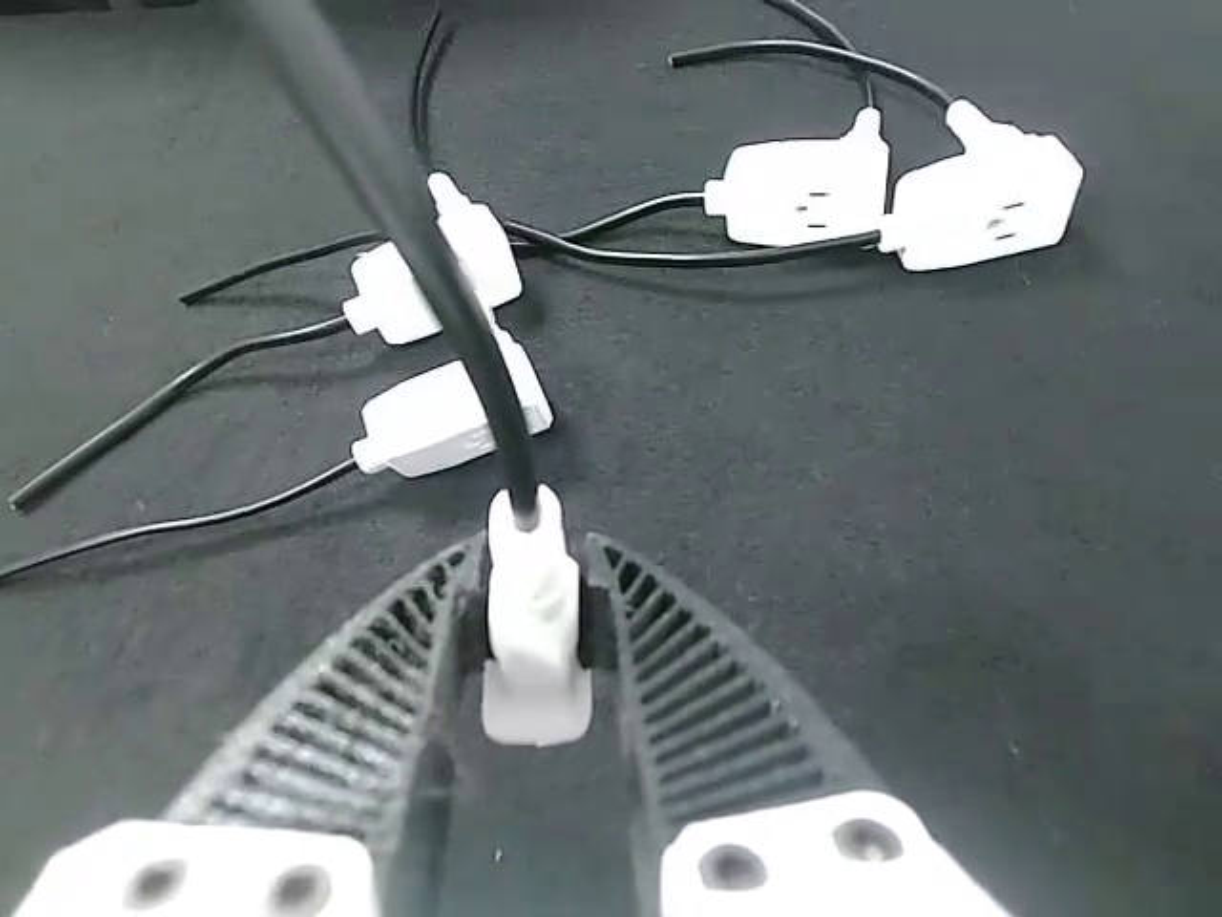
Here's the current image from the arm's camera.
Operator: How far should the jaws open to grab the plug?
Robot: 1.3 cm.
